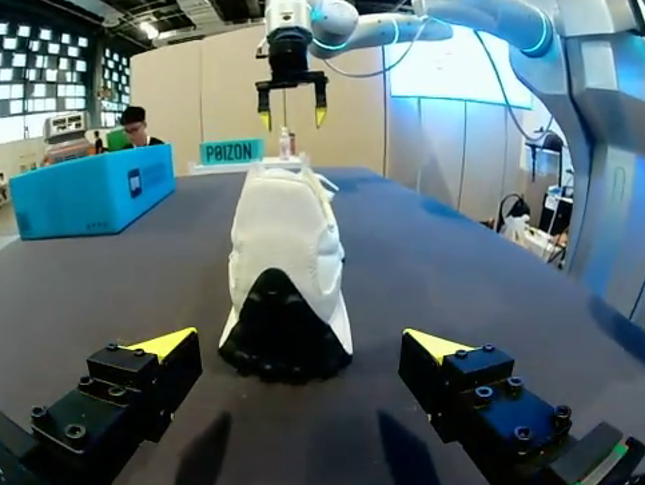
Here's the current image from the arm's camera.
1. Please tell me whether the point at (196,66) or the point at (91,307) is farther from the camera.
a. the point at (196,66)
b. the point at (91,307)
a
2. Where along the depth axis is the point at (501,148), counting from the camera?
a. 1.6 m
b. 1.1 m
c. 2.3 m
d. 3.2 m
c
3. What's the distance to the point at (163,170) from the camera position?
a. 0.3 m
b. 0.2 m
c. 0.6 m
c
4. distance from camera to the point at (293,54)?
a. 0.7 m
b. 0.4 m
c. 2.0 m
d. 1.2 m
b
